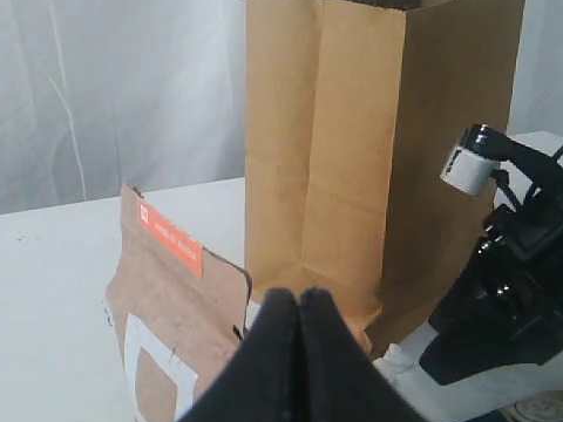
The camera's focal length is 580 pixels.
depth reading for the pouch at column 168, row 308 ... 29.4 cm.
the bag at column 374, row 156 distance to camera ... 37.3 cm.
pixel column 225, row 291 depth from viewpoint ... 24.3 cm.
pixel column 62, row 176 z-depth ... 80.0 cm.
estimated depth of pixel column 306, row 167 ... 42.0 cm.
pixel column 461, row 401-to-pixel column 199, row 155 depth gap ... 44.8 cm.
